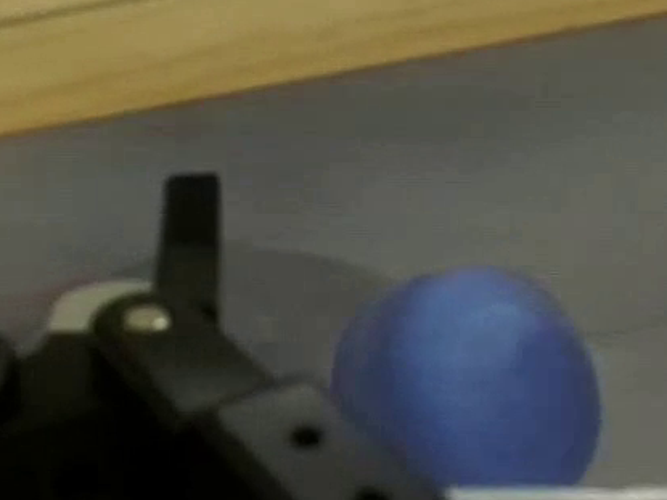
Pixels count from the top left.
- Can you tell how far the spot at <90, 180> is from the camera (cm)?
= 17.5
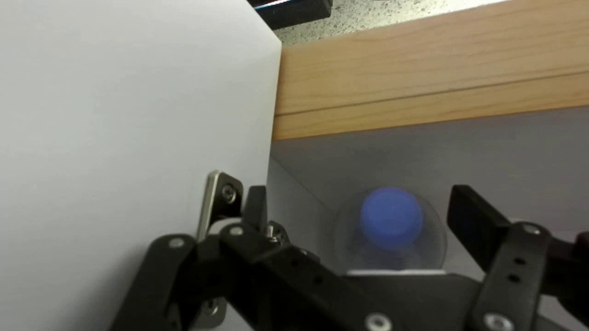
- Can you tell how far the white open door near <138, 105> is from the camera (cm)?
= 11.3
